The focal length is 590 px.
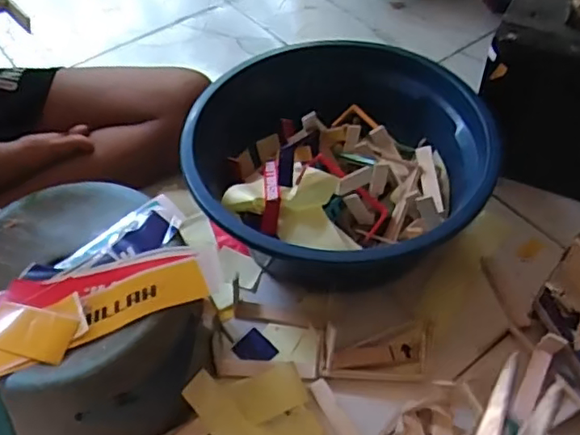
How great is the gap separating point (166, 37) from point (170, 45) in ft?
0.103

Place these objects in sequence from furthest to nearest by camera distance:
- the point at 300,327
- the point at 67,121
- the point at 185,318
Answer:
the point at 67,121
the point at 300,327
the point at 185,318

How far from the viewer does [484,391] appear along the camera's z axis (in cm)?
61.8

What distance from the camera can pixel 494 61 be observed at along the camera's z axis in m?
0.684

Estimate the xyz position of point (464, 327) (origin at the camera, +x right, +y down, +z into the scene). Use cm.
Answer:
(19.8, 12.5, 66.7)

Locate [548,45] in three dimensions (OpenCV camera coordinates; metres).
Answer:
(0.290, -0.193, 0.661)

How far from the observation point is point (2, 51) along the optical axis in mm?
1028

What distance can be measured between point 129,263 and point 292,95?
0.349 metres

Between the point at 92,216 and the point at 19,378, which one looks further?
the point at 92,216

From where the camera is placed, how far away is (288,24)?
1047mm

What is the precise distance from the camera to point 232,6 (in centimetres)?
109.6

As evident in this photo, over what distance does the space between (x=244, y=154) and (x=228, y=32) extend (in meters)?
0.342

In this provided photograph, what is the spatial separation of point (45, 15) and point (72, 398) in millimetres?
837

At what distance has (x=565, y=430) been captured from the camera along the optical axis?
0.605 m

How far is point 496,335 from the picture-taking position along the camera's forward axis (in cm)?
66.1

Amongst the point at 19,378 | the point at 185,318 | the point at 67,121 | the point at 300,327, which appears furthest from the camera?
the point at 67,121

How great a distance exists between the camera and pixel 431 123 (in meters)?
0.746

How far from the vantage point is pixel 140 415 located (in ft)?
1.990

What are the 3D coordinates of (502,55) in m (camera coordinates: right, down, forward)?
(0.245, -0.187, 0.680)

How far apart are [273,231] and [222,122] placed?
0.161m

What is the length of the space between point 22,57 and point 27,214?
21.22 inches

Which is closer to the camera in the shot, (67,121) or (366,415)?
(366,415)

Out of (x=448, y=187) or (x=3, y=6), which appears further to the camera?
(x=448, y=187)
